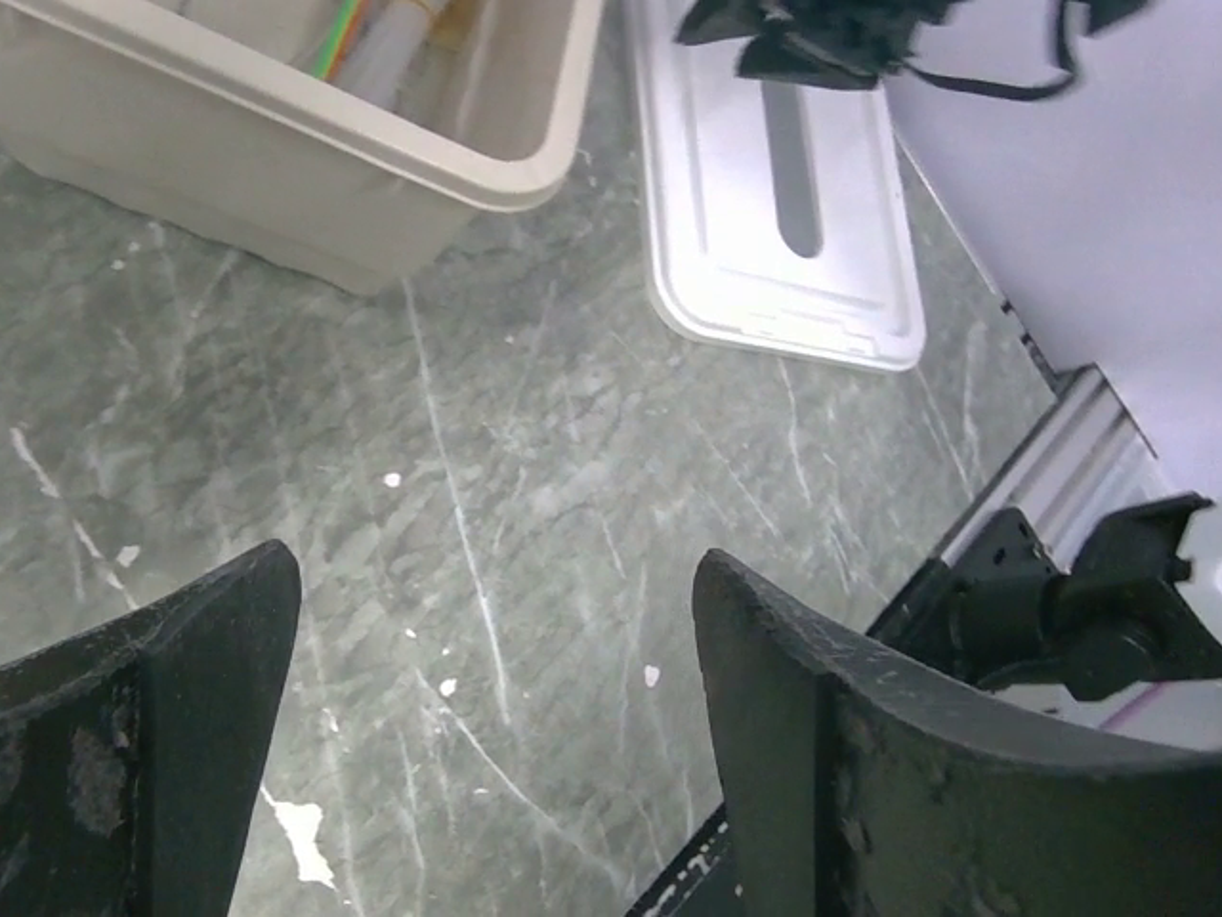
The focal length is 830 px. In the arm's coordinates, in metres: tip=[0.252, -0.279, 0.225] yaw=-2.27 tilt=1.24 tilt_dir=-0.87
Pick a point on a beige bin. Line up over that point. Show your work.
Beige bin: pixel (161, 113)
Going straight down, the gripper lands at: (273, 651)
Offset right in the picture ≈ -0.071 m
Offset up in the picture ≈ 0.154 m
Picture right, in the arm's axes = (cos(yaw), sin(yaw)) = (cos(-2.27), sin(-2.27)) = (-0.644, -0.765)
Picture up, in the arm's axes = (-sin(yaw), cos(yaw)) = (0.765, -0.644)
Move = offset right * picture right + offset up * picture up = -0.071 * (-0.644, -0.765) + 0.154 * (0.765, -0.644) = (0.164, -0.045) m
New position = tip + move = (0.252, -0.279) + (0.164, -0.045) = (0.416, -0.324) m
Distance to move = sqrt(0.164^2 + (-0.045)^2) = 0.170 m
Lined up already (within 0.02 m)? 0.170 >= 0.02, so no
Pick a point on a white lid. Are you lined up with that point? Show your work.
White lid: pixel (779, 239)
Going straight down, the gripper lands at: (273, 651)
Offset right in the picture ≈ 0.269 m
Offset up in the picture ≈ 0.258 m
Picture right, in the arm's axes = (cos(yaw), sin(yaw)) = (cos(-2.27), sin(-2.27)) = (-0.644, -0.765)
Picture up, in the arm's axes = (-sin(yaw), cos(yaw)) = (0.765, -0.644)
Move = offset right * picture right + offset up * picture up = 0.269 * (-0.644, -0.765) + 0.258 * (0.765, -0.644) = (0.024, -0.372) m
New position = tip + move = (0.252, -0.279) + (0.024, -0.372) = (0.276, -0.651) m
Distance to move = sqrt(0.024^2 + (-0.372)^2) = 0.373 m
Lined up (within 0.02 m)? 0.373 >= 0.02, so no
